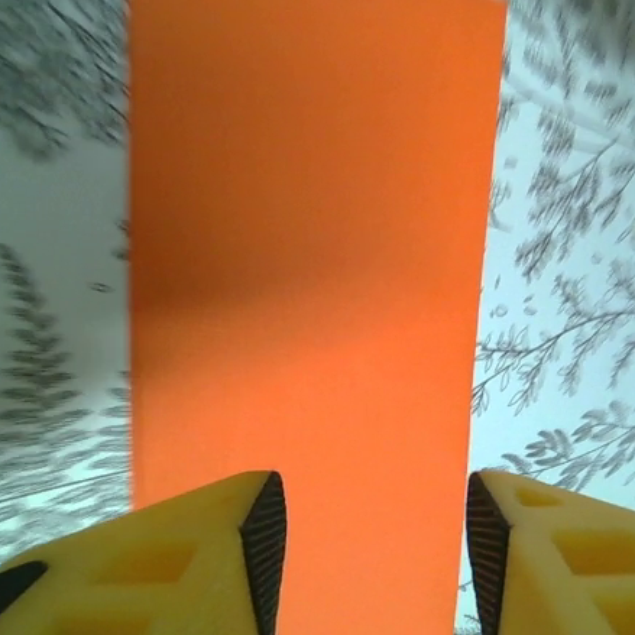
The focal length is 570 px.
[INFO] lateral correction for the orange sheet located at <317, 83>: left
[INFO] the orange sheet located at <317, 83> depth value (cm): 12.7
